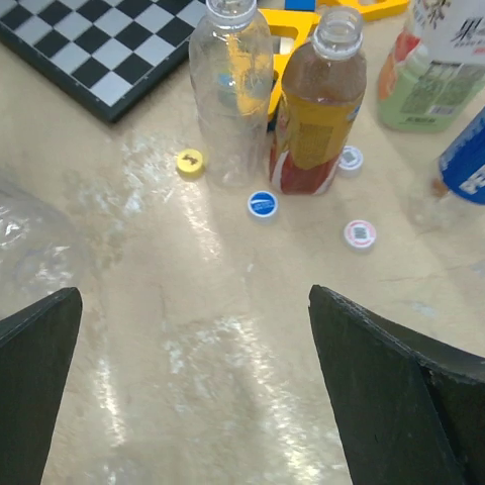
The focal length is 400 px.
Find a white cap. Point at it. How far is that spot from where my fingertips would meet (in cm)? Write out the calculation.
Where the fingertips would meet: pixel (193, 296), depth ≈ 14.9 cm
White cap: pixel (361, 234), depth ≈ 37.9 cm
Forward = object depth − fingertip depth = 37.9 − 14.9 = 23.0 cm
Right of the fingertips ≈ 15.8 cm
Down from the fingertips ≈ -3.1 cm
Straight-line distance = √(forward² + right² + down²) = √(23.0² + 15.8² + (-3.1)²) = 28.1 cm
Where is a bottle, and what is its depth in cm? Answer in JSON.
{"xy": [230, 44], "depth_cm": 25.5}
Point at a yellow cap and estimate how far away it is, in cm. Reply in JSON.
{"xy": [190, 164], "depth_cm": 41.7}
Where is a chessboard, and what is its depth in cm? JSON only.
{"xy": [106, 51], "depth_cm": 46.4}
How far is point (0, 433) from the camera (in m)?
0.091
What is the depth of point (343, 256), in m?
0.383
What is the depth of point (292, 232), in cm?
39.5
